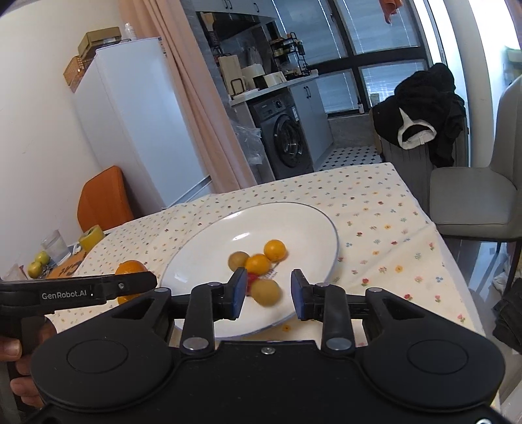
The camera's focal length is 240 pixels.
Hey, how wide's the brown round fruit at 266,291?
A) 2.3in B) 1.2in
B
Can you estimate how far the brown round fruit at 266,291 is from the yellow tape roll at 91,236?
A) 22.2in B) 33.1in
A
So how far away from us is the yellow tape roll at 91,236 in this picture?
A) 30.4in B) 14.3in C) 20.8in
C
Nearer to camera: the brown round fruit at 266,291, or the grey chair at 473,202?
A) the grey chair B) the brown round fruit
B
